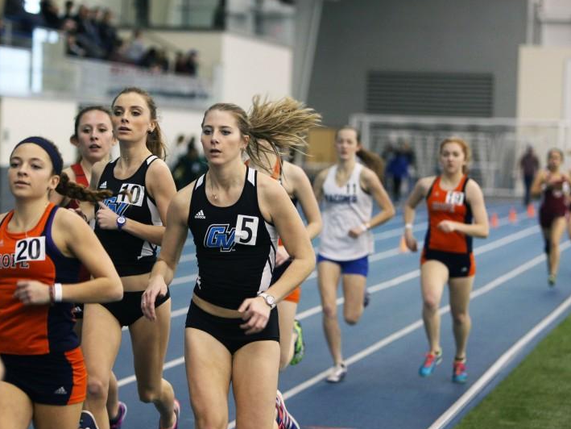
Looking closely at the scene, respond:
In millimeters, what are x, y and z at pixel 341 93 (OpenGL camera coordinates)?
(2283, 4915, -48565)

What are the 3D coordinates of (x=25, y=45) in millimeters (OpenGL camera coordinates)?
(-5429, 3524, -24764)

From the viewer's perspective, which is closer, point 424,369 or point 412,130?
point 424,369

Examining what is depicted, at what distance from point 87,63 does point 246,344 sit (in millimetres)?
21558

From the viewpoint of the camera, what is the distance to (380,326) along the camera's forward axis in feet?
44.4

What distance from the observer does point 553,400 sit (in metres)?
9.80

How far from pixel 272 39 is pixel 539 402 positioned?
2827 cm

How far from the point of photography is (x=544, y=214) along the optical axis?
1761 centimetres

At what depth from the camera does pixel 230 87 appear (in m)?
34.4

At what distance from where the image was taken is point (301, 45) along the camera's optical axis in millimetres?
44573

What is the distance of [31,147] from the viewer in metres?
5.32

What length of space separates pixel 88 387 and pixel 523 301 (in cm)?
1070

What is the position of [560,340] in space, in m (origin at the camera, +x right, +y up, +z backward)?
(2.95, -1.35, -12.93)

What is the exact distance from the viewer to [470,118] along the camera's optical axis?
155ft

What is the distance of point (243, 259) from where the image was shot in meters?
5.80

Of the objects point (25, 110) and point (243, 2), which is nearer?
point (25, 110)

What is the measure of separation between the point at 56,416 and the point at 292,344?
3327 millimetres

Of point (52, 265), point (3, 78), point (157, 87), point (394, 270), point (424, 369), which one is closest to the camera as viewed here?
point (52, 265)

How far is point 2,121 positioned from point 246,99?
12.6 metres

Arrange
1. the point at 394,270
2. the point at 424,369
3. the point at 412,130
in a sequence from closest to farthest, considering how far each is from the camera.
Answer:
the point at 424,369
the point at 394,270
the point at 412,130

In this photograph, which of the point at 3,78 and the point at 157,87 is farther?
the point at 157,87

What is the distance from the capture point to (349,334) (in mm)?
12971

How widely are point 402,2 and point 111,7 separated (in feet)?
58.4
